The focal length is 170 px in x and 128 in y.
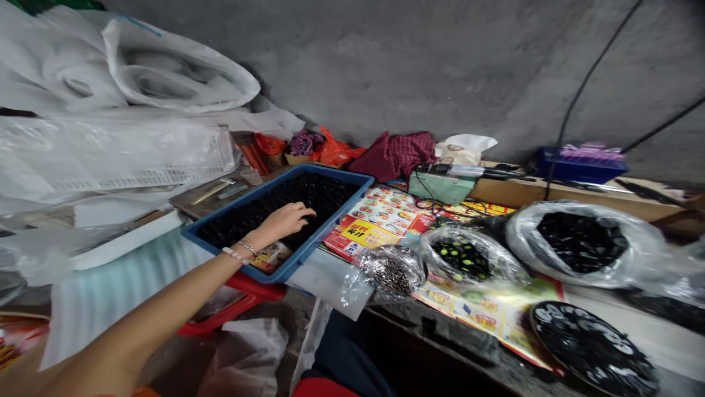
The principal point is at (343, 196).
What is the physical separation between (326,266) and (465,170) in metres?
0.459

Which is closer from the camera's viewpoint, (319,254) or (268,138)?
(319,254)

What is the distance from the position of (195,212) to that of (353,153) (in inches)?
23.23

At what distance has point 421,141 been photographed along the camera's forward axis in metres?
0.488

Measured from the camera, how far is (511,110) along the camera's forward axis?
1.429 feet

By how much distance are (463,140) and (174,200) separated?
1022mm

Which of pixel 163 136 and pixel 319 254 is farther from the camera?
pixel 163 136

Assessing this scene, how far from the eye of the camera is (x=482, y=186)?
1.573ft

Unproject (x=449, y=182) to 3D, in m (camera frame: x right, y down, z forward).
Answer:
(0.281, -0.049, 0.461)

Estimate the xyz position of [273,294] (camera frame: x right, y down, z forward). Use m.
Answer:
(-0.331, 0.605, 0.805)

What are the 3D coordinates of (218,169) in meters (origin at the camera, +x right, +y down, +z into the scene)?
(-0.598, -0.171, 0.820)

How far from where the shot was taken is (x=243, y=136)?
22.95 inches

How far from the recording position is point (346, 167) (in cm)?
63.5

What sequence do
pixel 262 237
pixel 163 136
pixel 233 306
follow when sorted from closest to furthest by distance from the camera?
1. pixel 262 237
2. pixel 163 136
3. pixel 233 306

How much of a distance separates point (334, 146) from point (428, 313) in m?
0.648

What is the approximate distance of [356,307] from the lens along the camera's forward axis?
29.6 cm

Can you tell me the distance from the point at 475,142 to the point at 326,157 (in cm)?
45.8

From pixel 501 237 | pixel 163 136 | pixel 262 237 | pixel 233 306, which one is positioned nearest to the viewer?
pixel 262 237

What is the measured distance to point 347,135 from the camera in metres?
0.731

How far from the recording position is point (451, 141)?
0.524 meters

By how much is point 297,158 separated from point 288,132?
0.962 feet

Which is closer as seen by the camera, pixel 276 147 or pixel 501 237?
pixel 501 237

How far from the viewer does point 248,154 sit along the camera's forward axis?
653 millimetres
